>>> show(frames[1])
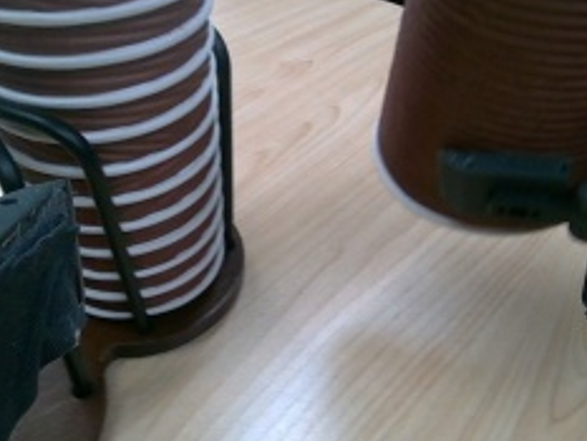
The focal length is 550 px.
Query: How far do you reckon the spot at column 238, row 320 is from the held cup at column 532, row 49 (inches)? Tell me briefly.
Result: Roughly 7.1 inches.
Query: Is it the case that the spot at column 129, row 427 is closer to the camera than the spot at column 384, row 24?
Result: Yes
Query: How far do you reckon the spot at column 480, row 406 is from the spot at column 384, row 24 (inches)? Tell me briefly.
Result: Around 16.2 inches.
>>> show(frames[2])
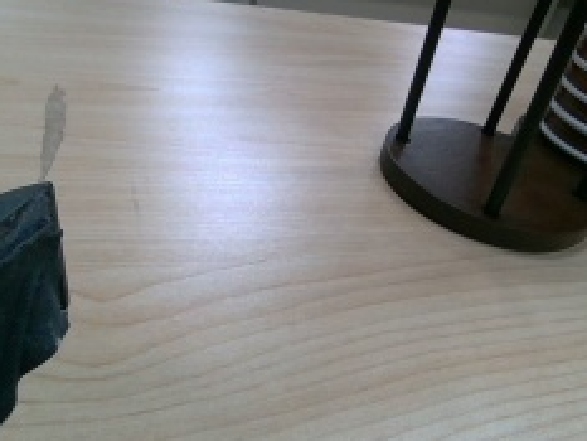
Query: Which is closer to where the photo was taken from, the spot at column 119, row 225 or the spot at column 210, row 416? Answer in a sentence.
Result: It looks like the spot at column 210, row 416 is nearer.
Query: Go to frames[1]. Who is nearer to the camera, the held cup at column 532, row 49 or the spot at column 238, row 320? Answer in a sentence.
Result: The closer one is the held cup at column 532, row 49.
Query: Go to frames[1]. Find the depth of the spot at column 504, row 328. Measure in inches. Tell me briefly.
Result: The depth is 10.9 inches.
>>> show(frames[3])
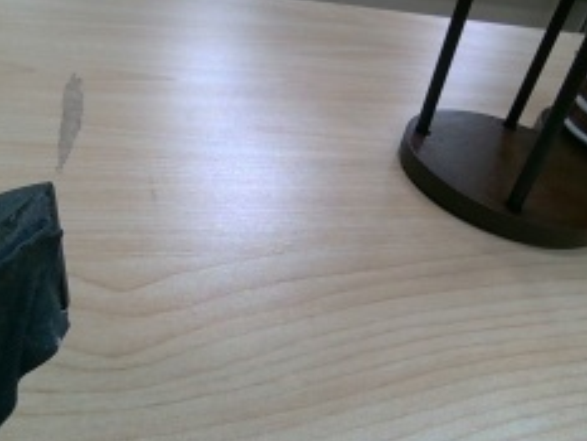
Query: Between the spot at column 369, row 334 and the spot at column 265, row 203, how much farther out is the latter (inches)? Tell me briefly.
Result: The spot at column 265, row 203 is farther by 1.8 inches.
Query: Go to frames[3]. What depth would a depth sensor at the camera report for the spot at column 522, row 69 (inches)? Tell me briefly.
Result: 17.7 inches from the camera.
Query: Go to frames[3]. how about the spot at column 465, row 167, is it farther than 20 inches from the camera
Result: No
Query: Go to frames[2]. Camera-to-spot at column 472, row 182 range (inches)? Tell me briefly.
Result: 10.4 inches from the camera.
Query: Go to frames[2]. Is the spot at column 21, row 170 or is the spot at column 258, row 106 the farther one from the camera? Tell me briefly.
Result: The spot at column 258, row 106, I'd say.
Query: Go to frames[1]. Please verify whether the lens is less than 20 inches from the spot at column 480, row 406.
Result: Yes
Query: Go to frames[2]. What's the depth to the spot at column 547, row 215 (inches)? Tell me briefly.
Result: Roughly 9.9 inches from the viewpoint.
